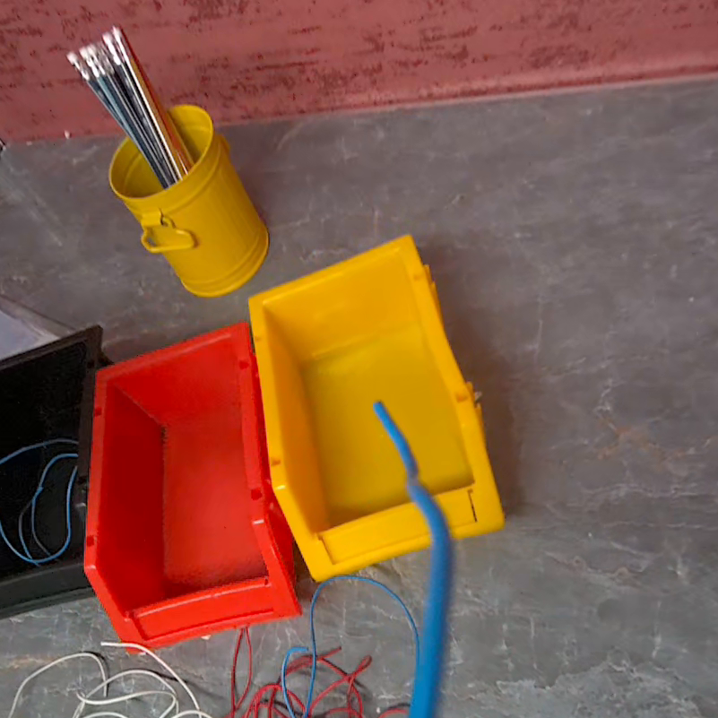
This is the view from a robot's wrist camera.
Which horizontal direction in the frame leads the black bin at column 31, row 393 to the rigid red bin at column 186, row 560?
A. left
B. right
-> B
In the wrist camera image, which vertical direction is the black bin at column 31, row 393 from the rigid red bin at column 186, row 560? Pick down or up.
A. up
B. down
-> A
